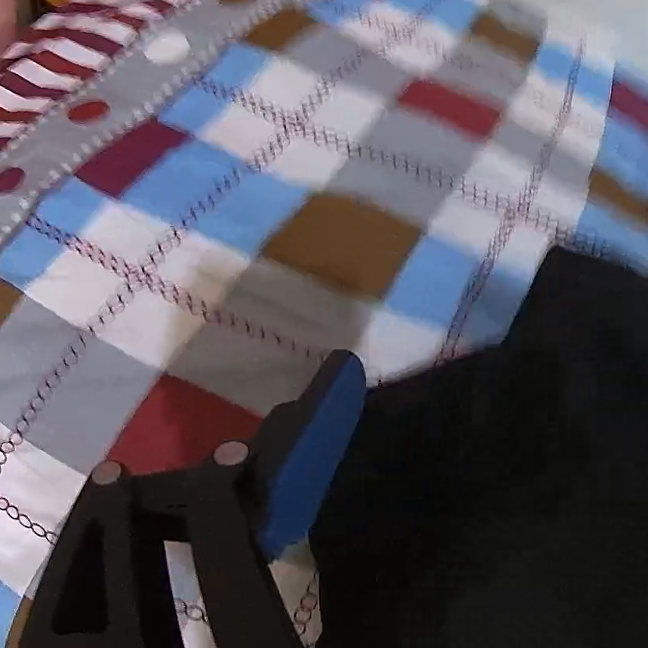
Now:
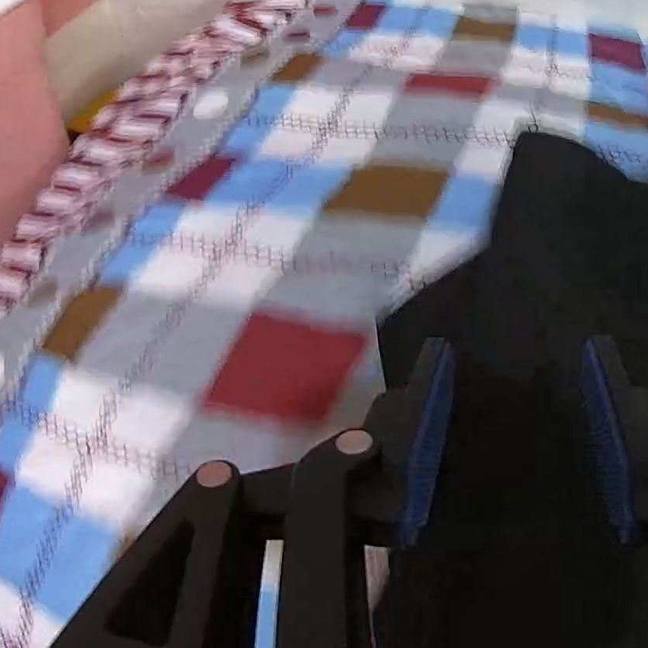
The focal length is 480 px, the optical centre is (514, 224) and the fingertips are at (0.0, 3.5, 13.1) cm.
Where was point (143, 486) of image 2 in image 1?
[39, 554]
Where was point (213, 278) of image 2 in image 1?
[121, 308]
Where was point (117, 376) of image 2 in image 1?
[5, 419]
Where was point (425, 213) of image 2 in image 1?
[385, 283]
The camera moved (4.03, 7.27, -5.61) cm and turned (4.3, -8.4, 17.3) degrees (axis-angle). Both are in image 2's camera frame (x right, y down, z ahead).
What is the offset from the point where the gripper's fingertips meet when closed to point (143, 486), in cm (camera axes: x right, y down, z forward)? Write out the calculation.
In image 1: (39, 554)
Lens distortion: too large to triangulate
Depth ~ 15.2 cm
Right of the camera ~ -17.8 cm
Down from the camera ~ 12.6 cm
From the fingertips = (right, down, depth) - fingertips = (-17.8, 12.6, 15.2) - (0.0, 3.5, 13.1) = (-17.8, 9.1, 2.1) cm
Between the fingers? no
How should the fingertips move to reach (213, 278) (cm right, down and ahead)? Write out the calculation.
In image 1: (121, 308)
Lens distortion: too large to triangulate
Depth ~ 24.6 cm
Right of the camera ~ -18.1 cm
Down from the camera ~ 3.2 cm
From the fingertips = (right, down, depth) - fingertips = (-18.1, 3.2, 24.6) - (0.0, 3.5, 13.1) = (-18.1, -0.3, 11.5) cm
Between the fingers? no
